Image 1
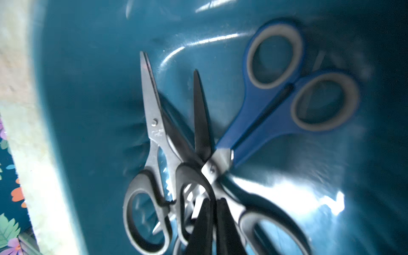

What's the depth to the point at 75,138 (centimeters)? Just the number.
7.1
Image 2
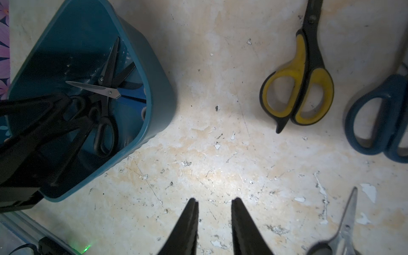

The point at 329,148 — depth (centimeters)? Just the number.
14.9
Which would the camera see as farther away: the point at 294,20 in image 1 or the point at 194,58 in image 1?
point at 194,58 in image 1
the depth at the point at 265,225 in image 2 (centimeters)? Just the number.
17.6
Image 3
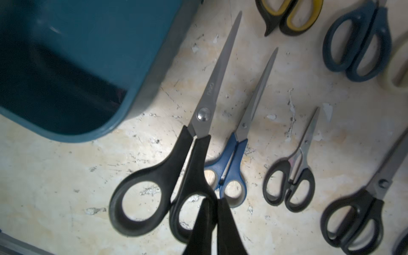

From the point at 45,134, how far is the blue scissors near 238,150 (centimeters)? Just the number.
16.2
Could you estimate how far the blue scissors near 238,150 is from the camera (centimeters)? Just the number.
16.0
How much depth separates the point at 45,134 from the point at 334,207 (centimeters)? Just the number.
6.8
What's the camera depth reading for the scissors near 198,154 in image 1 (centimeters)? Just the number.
10.8
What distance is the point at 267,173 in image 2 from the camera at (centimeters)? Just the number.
17.0
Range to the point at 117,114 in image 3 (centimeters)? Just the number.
9.8
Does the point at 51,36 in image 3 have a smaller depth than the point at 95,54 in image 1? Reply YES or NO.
NO
